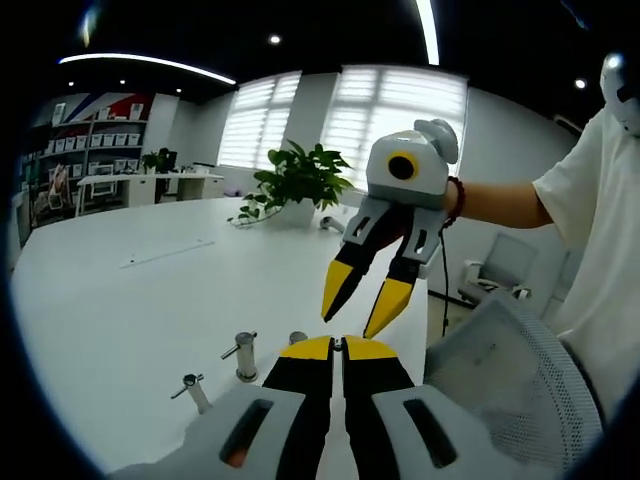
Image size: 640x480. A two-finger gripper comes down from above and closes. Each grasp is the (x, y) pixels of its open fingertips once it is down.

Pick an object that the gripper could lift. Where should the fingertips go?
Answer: [[220, 387], [259, 336]]

